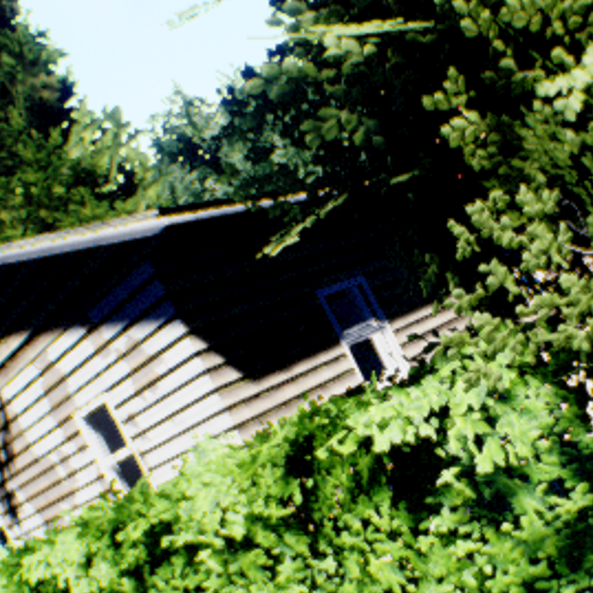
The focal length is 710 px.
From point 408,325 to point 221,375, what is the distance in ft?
11.2

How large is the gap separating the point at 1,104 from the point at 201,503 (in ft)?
64.1

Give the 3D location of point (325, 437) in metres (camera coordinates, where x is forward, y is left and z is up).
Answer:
(4.68, -0.21, -0.96)

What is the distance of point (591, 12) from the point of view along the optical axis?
9.87 ft

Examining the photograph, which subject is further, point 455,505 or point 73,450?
point 73,450

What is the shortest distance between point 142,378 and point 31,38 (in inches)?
675

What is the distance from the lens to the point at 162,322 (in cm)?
842

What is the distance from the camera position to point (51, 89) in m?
23.0

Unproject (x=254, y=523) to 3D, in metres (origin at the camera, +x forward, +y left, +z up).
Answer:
(5.28, 0.28, -1.71)

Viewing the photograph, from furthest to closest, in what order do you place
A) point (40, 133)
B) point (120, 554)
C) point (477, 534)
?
point (40, 133)
point (120, 554)
point (477, 534)

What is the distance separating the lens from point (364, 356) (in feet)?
65.6

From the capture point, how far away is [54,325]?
33.0 feet

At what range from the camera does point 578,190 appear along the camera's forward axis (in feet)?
7.89

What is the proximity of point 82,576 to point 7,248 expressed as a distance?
12.6ft

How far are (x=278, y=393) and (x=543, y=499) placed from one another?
208 inches

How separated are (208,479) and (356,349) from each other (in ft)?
49.0

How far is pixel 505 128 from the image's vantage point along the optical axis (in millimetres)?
2909

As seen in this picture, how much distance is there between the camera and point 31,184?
2210 centimetres

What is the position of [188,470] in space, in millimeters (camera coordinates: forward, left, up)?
(5650, 794, -1382)

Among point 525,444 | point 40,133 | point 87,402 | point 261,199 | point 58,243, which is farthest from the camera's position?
point 40,133

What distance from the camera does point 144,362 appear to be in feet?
29.1

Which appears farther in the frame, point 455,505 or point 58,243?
point 58,243
